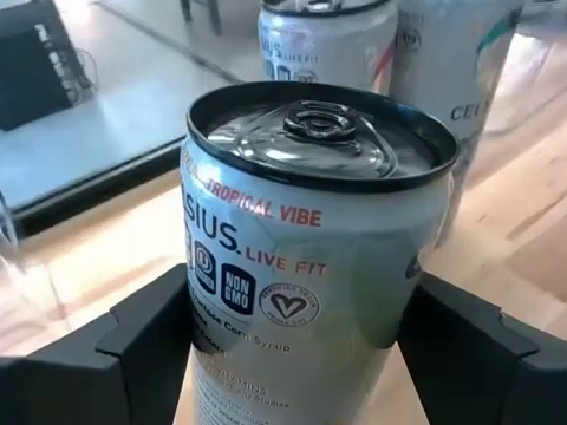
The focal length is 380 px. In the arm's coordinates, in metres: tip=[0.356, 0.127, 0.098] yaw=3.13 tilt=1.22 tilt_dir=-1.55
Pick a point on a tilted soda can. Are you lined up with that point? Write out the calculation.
Tilted soda can: pixel (314, 236)
Going straight down, the gripper lands at: (299, 282)
Gap right in the image ≈ 0.001 m
Gap up in the image ≈ -0.027 m (measured parallel to the ground, though from here the point appears above the landing spot)
Image right, in the arm's axes = (cos(yaw), sin(yaw)) = (cos(3.13), sin(3.13)) = (-1.000, 0.012)
Image up, in the arm's axes = (-sin(yaw), cos(yaw)) = (-0.012, -1.000)
Move = gap right × image right + gap up × image up = 0.001 × (-1.000, 0.012) + (-0.027) × (-0.012, -1.000) = (-0.001, 0.027) m
New position = tip + move = (0.356, 0.127) + (-0.001, 0.027) = (0.355, 0.154) m
Length of the move = √((-0.001)² + 0.027²) = 0.027 m
Lined up (within 0.02 m)? 0.027 ≥ 0.02, so no
